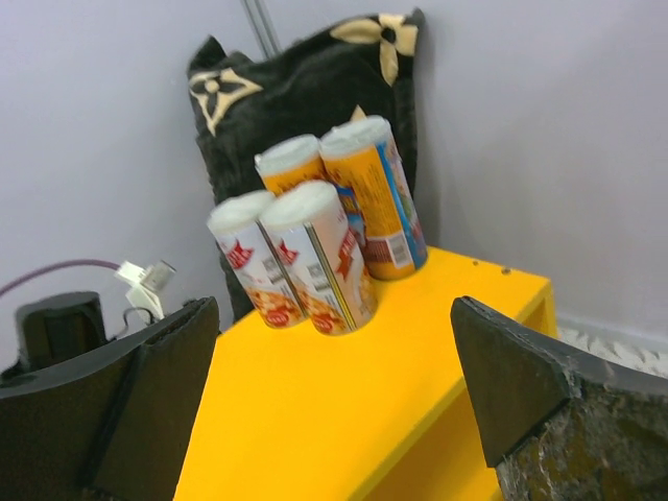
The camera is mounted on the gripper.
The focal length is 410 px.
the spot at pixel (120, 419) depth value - 8.3 cm.
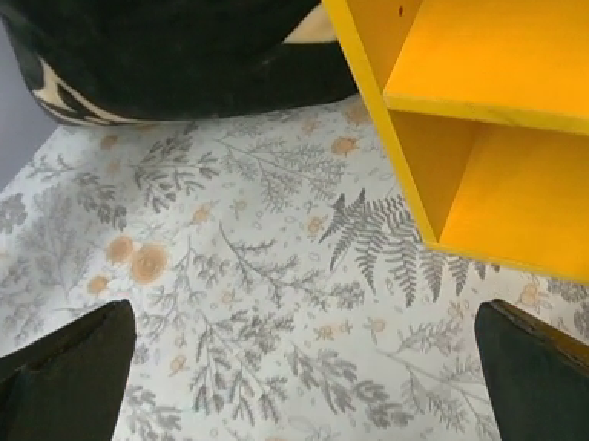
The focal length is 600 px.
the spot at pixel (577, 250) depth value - 41.3 cm.
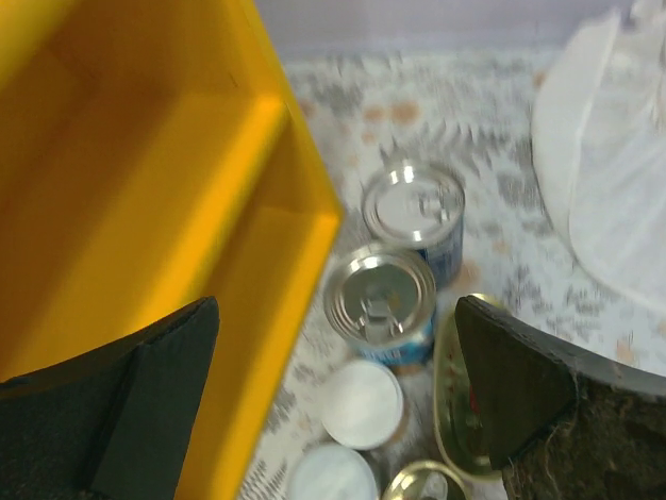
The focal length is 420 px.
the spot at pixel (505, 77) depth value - 52.6 cm.
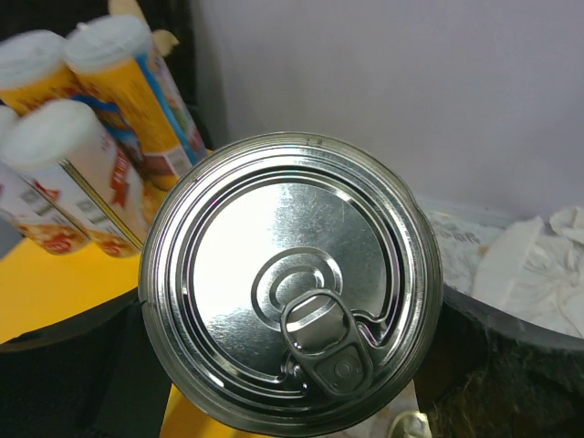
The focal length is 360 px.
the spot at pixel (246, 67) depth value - 65.2 cm.
